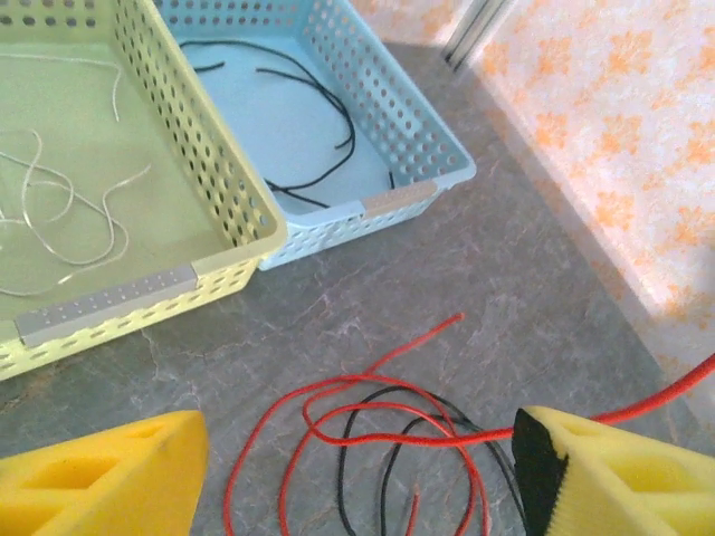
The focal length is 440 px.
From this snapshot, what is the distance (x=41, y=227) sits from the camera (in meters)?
0.288

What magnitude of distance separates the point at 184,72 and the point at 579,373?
1.447ft

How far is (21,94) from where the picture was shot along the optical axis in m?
0.331

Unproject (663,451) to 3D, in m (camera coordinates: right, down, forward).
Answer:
(0.050, 0.029, 0.070)

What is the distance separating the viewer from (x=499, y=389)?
386mm

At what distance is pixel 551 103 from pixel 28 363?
2.121 feet

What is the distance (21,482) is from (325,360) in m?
0.272

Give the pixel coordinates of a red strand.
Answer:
(392, 437)

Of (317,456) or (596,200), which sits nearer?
(317,456)

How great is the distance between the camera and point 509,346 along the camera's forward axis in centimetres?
41.7

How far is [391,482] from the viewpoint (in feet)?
1.004

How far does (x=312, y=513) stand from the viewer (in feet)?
0.904

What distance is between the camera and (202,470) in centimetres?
9.3

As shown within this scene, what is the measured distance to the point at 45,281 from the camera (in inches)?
10.74

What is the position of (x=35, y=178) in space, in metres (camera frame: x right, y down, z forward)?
(-0.221, -0.063, 0.303)

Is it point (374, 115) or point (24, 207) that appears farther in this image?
point (374, 115)

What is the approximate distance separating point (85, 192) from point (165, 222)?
5.8 cm

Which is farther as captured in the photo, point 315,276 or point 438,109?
point 438,109
